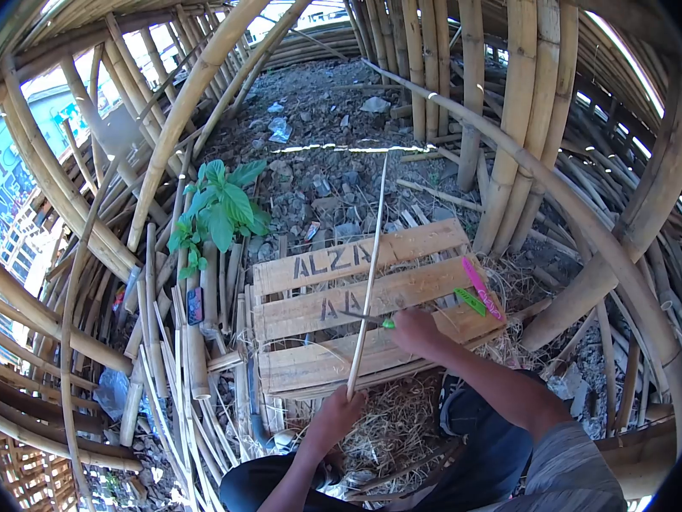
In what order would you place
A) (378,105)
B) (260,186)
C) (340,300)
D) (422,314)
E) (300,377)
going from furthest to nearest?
(378,105) > (260,186) > (340,300) > (300,377) > (422,314)

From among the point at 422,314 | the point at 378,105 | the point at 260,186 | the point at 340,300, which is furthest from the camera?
the point at 378,105

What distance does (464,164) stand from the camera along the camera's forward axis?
1.221 metres

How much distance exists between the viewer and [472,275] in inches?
23.82

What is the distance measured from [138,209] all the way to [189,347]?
0.600m

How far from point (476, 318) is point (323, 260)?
0.415 metres

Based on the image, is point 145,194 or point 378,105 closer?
point 145,194

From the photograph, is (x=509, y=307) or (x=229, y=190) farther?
(x=229, y=190)

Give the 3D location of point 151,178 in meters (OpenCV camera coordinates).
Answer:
(-0.667, -0.273, 0.716)

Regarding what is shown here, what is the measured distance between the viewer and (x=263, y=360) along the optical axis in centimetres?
54.6

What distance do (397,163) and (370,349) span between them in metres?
1.276

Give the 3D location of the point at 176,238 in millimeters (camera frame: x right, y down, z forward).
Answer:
(-796, -83, 1087)

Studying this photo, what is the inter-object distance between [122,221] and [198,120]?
1.454 m

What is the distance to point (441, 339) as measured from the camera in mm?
413

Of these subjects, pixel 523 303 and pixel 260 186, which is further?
pixel 260 186

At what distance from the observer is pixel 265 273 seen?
2.215 feet

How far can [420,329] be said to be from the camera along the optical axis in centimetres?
43.7

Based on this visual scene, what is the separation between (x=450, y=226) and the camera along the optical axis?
0.703 metres

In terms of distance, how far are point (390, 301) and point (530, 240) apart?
1052 millimetres

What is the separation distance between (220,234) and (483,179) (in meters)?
1.323

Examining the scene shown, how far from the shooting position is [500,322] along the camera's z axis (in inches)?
21.11

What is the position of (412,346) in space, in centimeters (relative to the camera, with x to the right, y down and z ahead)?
(12.6, 16.0, 43.0)

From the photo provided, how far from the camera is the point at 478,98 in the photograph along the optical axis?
36.37 inches
